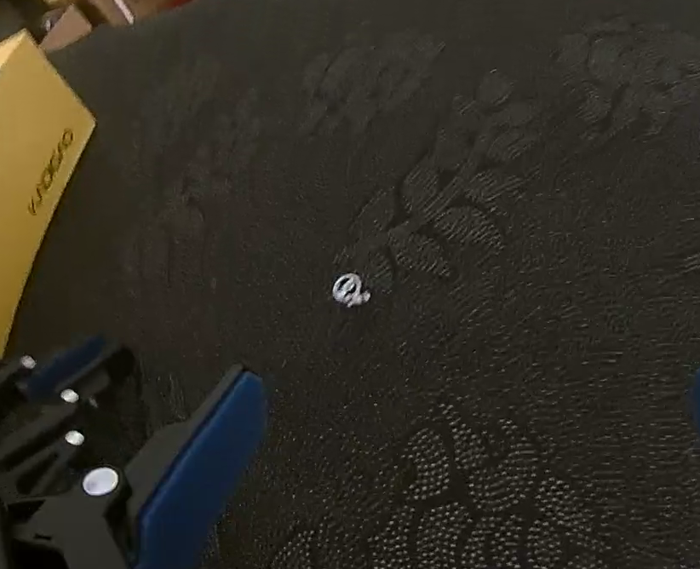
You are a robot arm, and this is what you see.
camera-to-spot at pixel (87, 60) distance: 19.1 in
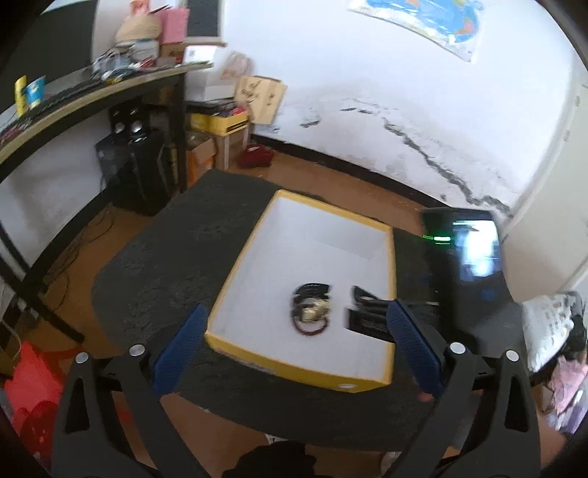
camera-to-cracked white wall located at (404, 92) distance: 45.8 in
